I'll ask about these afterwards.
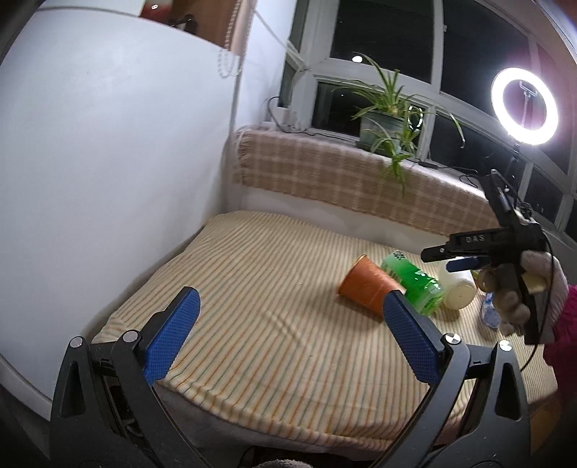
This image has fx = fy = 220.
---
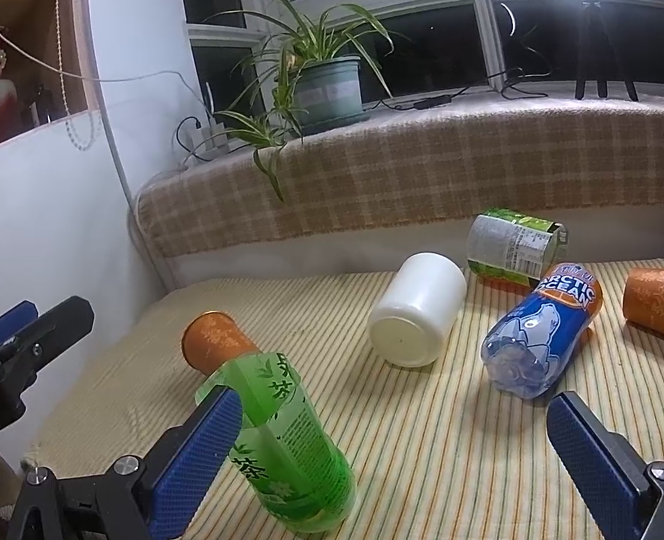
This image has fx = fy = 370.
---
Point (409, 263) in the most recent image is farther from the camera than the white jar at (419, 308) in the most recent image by 6.3 cm.
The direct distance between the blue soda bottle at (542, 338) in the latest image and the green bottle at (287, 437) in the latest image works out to 18.4 cm.
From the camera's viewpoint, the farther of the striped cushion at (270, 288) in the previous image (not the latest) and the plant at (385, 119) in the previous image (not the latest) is the plant.
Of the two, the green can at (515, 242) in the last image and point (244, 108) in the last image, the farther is point (244, 108) in the last image.
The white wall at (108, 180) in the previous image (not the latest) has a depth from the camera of 22.7 cm.
